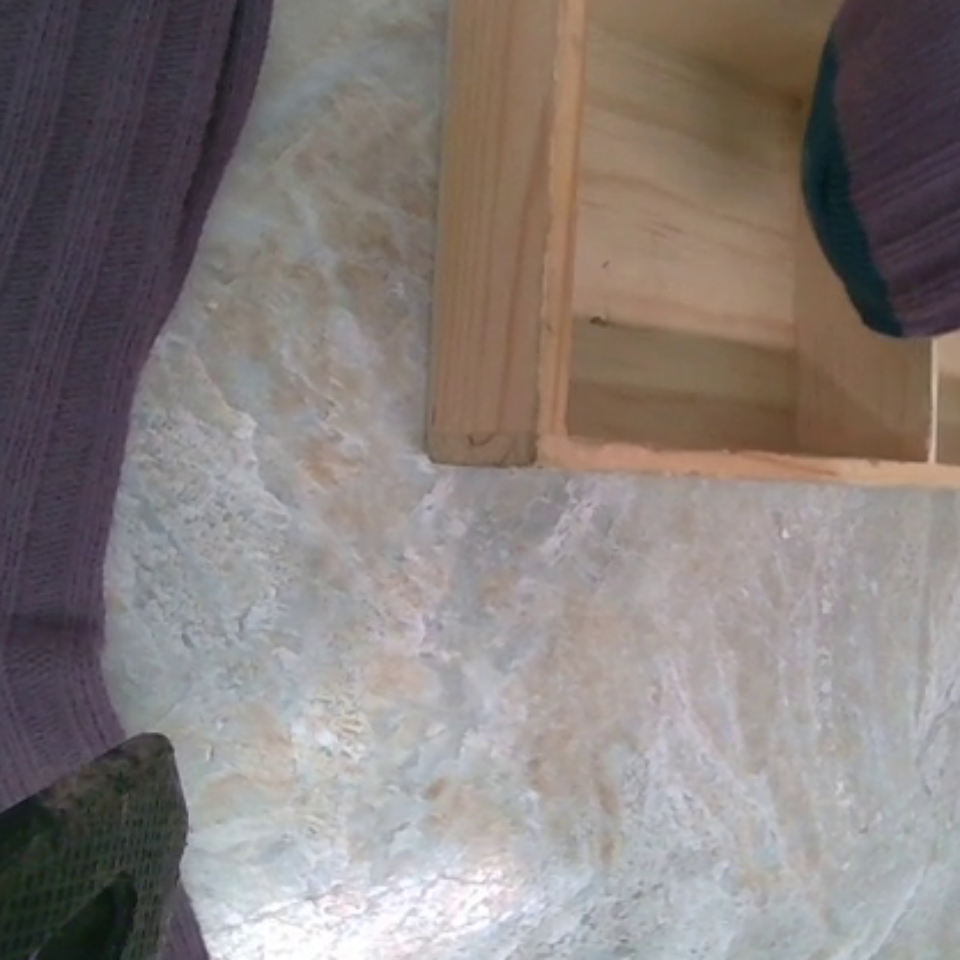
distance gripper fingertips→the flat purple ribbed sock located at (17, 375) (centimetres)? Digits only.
11.9

